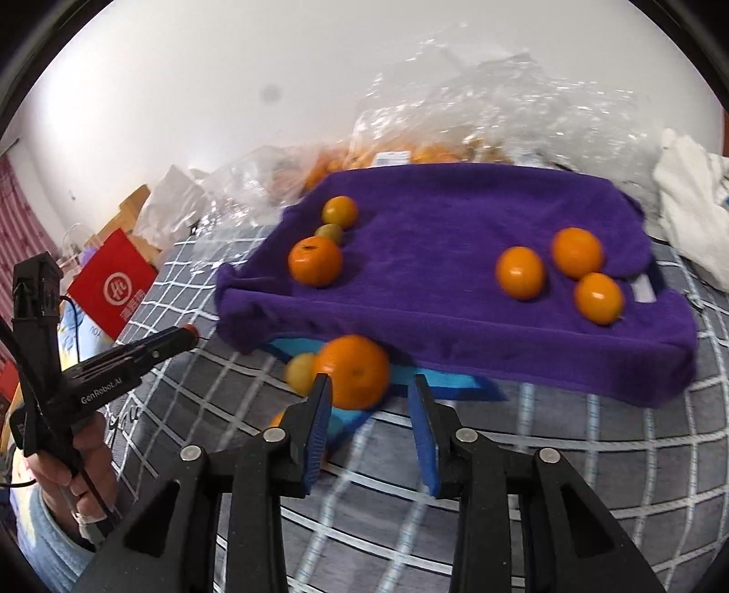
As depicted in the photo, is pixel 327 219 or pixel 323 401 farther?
pixel 327 219

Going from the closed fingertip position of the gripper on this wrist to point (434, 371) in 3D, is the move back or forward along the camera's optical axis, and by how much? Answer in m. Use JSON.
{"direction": "forward", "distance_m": 0.027}

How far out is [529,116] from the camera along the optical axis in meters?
0.247

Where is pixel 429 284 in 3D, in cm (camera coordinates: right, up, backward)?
(4.3, 1.9, -19.8)

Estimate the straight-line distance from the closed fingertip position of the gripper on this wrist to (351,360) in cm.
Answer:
1.9

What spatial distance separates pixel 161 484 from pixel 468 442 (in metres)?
0.088

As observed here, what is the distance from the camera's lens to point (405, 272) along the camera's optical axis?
0.697 ft

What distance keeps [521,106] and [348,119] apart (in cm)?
27.3

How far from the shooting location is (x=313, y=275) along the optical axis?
21.0 centimetres

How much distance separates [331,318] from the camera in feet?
0.537

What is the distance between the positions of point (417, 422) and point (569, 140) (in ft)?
1.231

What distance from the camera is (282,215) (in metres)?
0.270

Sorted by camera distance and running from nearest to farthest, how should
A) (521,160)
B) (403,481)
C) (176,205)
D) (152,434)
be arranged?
1. (403,481)
2. (152,434)
3. (521,160)
4. (176,205)

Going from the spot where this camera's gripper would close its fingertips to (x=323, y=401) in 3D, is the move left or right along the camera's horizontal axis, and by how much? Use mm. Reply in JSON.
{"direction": "left", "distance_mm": 18}

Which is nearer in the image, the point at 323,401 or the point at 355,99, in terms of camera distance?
the point at 323,401

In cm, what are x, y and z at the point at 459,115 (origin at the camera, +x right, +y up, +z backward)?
(12.1, 26.4, -29.8)

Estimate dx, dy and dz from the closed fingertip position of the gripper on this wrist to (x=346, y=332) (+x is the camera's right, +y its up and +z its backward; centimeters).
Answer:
(-1.5, 2.4, -3.7)

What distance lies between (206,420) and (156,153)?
2.731 feet

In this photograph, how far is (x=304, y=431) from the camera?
0.080m

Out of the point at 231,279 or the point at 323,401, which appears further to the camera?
the point at 231,279

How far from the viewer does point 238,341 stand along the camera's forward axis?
20.4cm

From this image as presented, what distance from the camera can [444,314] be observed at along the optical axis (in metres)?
0.177

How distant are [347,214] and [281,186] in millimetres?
147

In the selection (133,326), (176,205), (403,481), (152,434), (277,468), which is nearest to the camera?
(277,468)

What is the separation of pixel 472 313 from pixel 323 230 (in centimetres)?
15.2

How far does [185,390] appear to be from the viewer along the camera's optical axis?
0.636ft

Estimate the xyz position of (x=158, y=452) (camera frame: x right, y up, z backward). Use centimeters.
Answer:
(-16.9, -11.3, -15.6)
